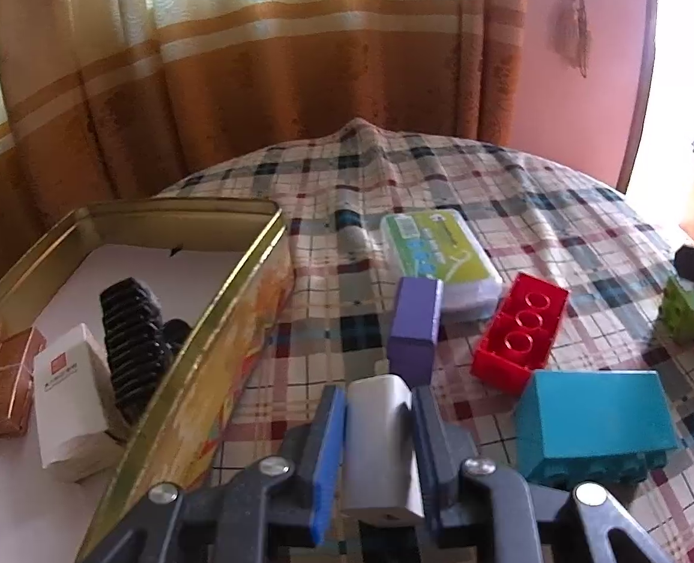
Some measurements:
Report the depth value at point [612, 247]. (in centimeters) Estimated at 21.9 cm.
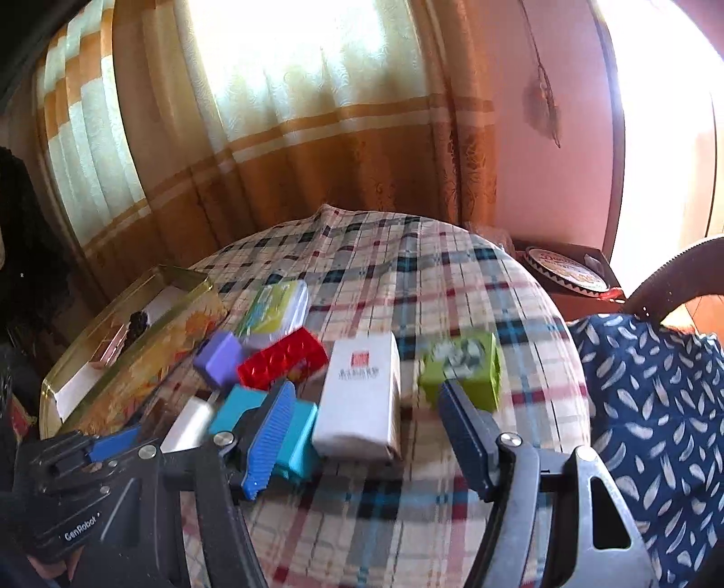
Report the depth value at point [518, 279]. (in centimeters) Estimated at 21.7 cm.
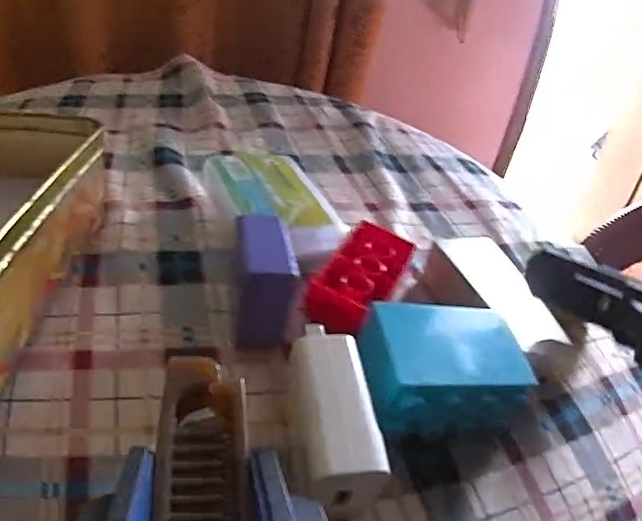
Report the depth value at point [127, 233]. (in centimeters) Estimated at 21.8 cm.
